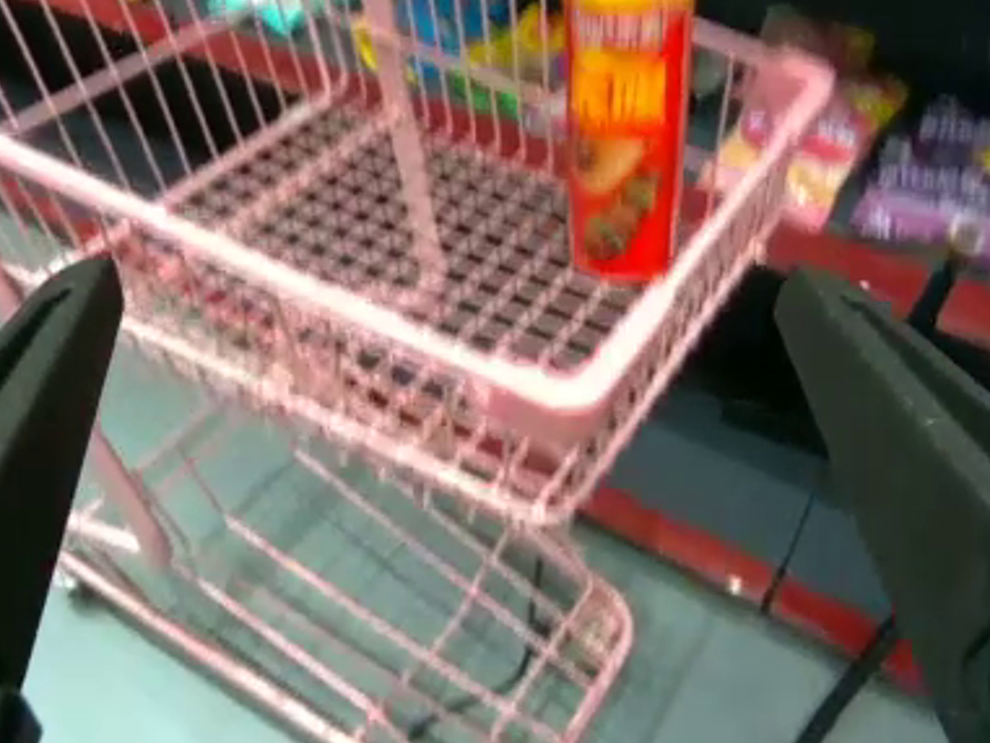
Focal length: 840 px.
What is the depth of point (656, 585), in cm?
102.2
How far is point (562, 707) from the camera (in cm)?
91.3
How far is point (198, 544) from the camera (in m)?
1.064
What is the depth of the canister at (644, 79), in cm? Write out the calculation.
Physical size ≈ 6.3 cm
Edge pixels: (567, 79), (689, 79)
Size in pixels = 689 − 567 = 122 px
Distance from the camera = focal length × physical size / size in pixels = 840 × 6.3 / 122 = 43.4 cm
